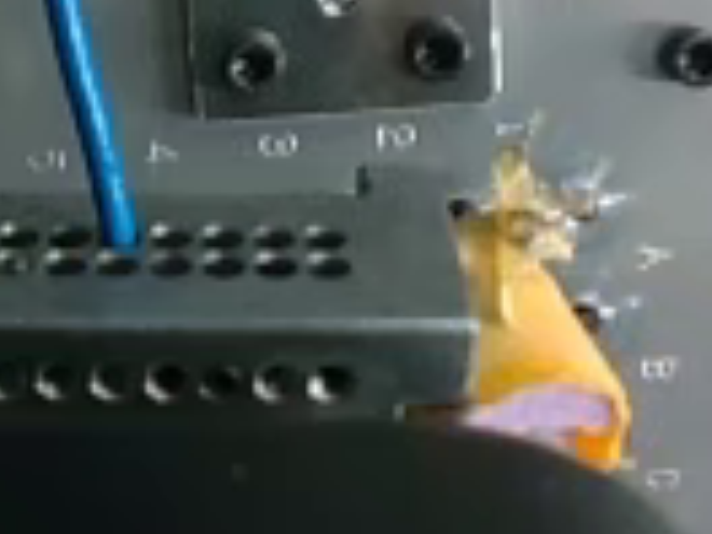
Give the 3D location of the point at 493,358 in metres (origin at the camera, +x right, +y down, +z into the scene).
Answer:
(0.010, 0.006, 0.116)

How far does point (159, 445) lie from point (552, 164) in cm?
20.0

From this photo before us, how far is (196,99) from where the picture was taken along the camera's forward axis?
26.9 centimetres

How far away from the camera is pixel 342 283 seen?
0.378ft

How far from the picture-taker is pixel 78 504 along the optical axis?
8.1 centimetres

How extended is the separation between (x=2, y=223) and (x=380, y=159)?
162 millimetres

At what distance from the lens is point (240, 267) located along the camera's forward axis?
0.116 metres

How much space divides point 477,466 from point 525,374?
30 mm

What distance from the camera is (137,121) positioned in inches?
10.72

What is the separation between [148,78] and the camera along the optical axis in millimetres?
270

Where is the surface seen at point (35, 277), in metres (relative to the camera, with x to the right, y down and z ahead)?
(-0.023, 0.001, 0.113)

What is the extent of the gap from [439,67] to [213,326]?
0.530 ft

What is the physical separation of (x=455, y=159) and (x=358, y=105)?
2.1 centimetres

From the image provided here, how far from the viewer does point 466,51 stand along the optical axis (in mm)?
262

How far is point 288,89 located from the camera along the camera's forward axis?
0.877 ft

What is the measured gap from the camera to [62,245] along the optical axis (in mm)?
118

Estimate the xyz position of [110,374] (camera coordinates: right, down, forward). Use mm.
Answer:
(-17, 7, 111)
